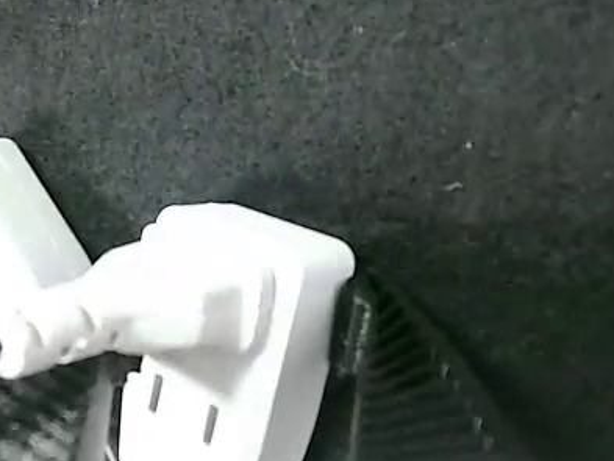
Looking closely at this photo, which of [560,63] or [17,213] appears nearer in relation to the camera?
[560,63]

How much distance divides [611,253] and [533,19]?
0.039 metres

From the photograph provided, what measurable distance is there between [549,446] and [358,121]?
0.063 m

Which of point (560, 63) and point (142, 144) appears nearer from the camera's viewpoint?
point (560, 63)

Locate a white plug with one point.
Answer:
(75,308)

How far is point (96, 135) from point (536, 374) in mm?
94

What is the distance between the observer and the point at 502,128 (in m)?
0.119

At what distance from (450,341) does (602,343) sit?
0.023 m

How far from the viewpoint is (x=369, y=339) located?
11.1cm

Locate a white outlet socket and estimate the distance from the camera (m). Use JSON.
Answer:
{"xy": [227, 361], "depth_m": 0.111}

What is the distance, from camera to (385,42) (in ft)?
0.402

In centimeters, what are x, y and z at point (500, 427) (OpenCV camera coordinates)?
(2.4, 2.5, 9.6)

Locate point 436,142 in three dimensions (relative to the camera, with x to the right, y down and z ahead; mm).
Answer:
(22, -15, 123)

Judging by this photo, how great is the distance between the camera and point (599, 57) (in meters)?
0.113

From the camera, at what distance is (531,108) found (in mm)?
117

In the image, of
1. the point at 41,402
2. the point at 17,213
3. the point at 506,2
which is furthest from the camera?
the point at 17,213

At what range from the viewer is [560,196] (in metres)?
0.119

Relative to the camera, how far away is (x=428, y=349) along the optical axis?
109 mm

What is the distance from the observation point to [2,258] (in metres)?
0.129
